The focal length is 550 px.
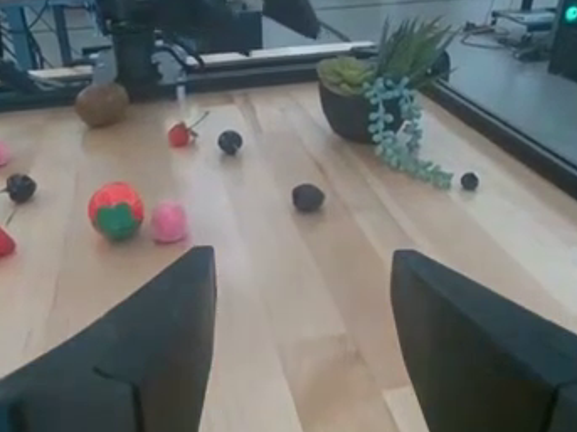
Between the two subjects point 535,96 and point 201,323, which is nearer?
point 201,323

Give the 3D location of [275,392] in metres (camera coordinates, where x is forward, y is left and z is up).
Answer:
(0.294, 0.008, -0.093)

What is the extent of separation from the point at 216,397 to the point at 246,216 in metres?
0.185

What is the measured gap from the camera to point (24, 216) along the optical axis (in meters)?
0.448

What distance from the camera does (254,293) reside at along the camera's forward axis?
1.194 feet

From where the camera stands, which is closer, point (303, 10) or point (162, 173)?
point (303, 10)

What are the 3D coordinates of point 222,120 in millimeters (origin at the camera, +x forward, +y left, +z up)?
(626, 77, 111)

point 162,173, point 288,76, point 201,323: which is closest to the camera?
point 201,323

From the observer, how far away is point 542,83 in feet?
10.047

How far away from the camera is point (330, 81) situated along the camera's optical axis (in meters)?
0.550

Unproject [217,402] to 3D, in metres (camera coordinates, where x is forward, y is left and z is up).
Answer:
(0.288, 0.038, -0.098)

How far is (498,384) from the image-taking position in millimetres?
74

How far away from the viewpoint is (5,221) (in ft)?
1.444

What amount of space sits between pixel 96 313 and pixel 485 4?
4.101 m

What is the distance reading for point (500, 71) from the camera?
324.5 centimetres

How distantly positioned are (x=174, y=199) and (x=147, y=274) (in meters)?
0.108

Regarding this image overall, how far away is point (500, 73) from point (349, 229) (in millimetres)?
3131

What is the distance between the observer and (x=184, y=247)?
0.410 m

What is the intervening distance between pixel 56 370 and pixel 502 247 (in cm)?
39.5

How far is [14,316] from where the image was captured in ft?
1.122

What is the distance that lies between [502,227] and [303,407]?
0.233 metres

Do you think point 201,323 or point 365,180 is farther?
point 365,180

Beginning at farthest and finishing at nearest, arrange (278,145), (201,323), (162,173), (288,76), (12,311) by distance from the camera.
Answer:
(288,76) > (278,145) > (162,173) > (12,311) > (201,323)
